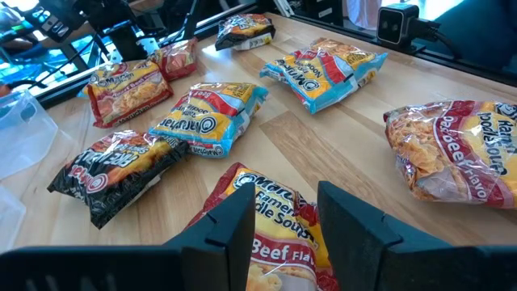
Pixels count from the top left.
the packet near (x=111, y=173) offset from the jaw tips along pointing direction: 14.4 cm
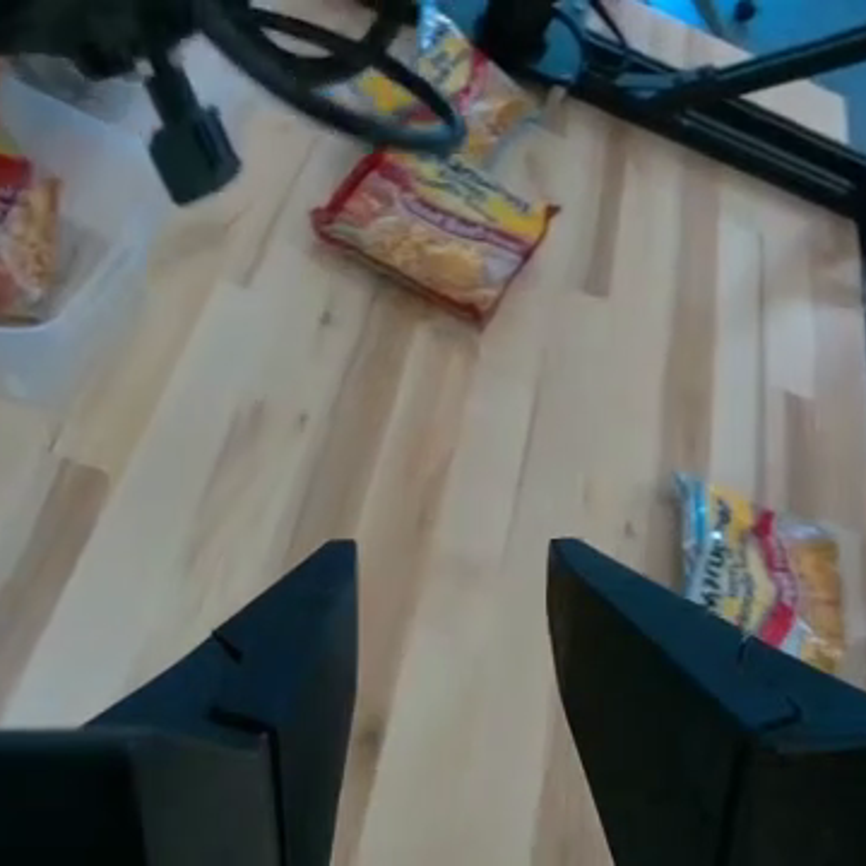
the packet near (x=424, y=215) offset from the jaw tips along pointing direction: 44.3 cm
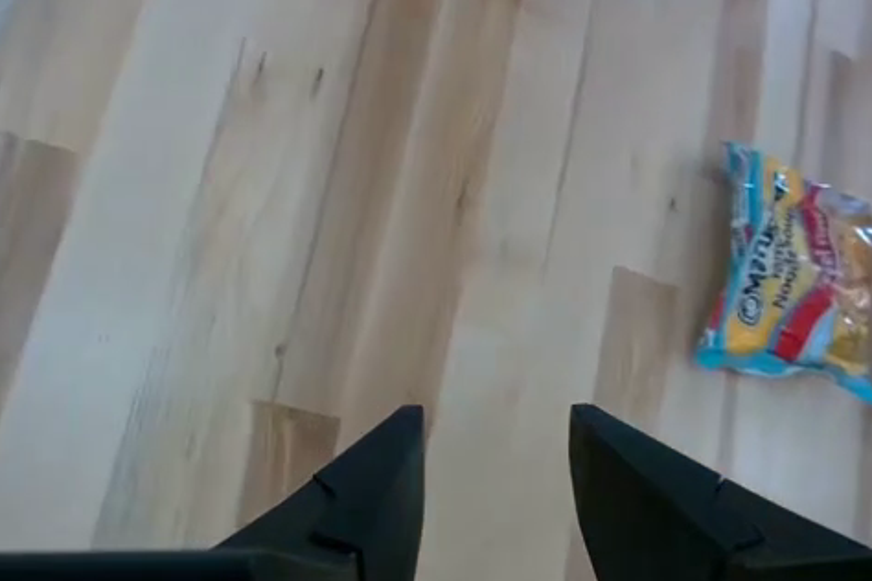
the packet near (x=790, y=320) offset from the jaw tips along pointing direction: 22.9 cm
